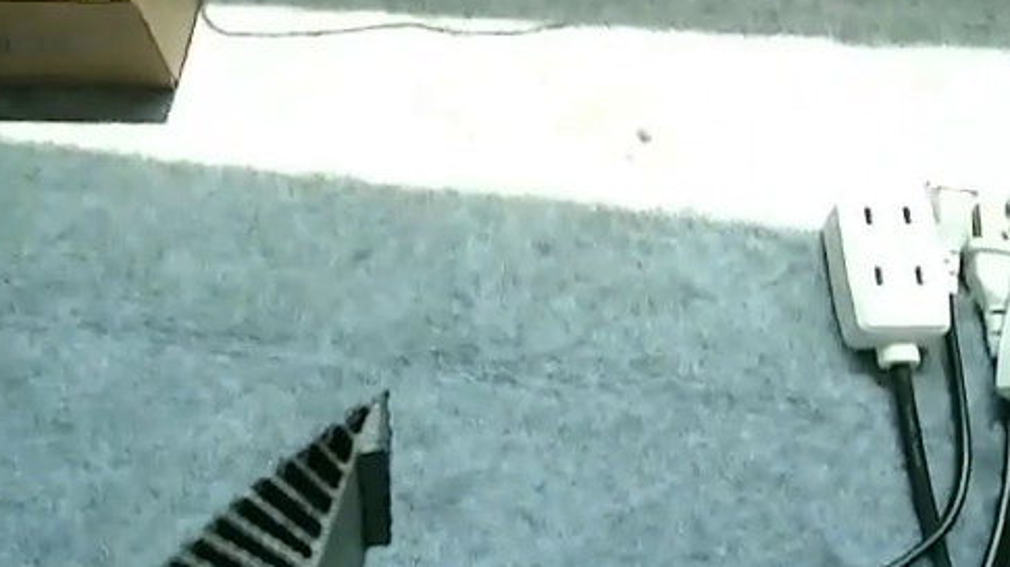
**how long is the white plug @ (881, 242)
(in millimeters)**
53 millimeters

